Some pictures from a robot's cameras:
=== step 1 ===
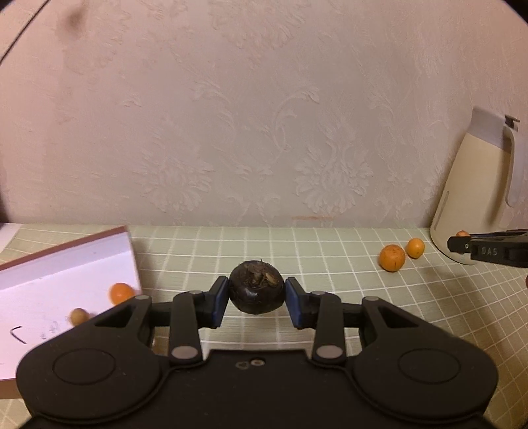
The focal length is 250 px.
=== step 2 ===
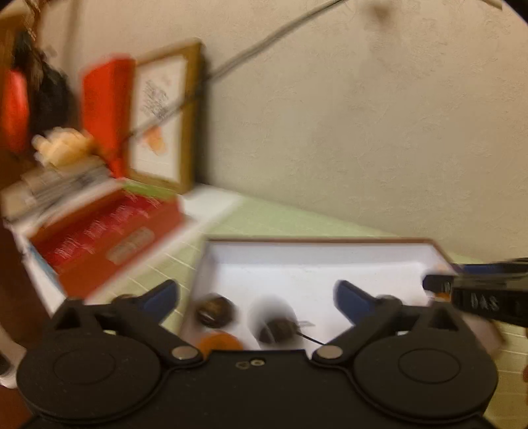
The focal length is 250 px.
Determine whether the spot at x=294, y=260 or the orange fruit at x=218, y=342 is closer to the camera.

orange fruit at x=218, y=342

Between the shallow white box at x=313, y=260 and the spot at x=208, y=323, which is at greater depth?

shallow white box at x=313, y=260

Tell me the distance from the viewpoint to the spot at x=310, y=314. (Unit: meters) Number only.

0.25

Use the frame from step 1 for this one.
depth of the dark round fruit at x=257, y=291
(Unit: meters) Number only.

0.13

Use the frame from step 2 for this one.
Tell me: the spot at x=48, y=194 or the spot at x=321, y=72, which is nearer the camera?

spot at x=321, y=72

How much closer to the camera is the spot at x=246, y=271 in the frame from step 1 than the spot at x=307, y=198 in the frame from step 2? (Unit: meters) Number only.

0.34

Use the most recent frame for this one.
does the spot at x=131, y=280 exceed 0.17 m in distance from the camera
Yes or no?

Yes

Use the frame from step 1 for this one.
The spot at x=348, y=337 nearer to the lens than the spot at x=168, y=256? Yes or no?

Yes

